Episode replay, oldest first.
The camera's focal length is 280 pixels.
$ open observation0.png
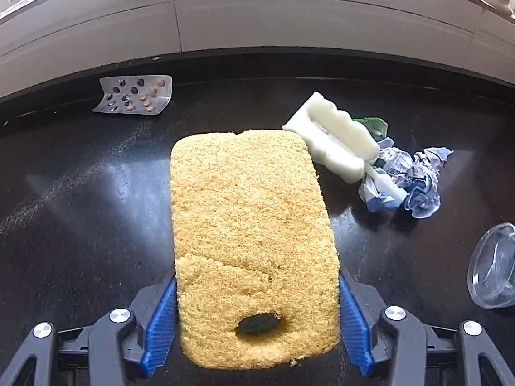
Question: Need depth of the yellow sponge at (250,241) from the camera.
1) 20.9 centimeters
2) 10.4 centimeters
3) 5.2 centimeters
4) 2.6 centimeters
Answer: 2) 10.4 centimeters

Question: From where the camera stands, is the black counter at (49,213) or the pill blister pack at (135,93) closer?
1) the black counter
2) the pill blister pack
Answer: 1) the black counter

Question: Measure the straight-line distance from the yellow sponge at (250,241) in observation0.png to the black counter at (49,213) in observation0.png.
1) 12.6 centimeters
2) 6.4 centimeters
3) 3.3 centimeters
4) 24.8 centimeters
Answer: 4) 24.8 centimeters

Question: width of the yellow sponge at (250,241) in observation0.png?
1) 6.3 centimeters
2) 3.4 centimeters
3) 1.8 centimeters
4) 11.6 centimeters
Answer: 1) 6.3 centimeters

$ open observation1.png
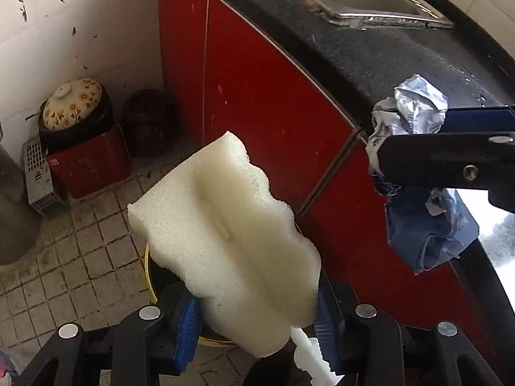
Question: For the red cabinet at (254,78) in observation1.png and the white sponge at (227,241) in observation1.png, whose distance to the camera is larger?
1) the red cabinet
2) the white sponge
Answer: 1) the red cabinet

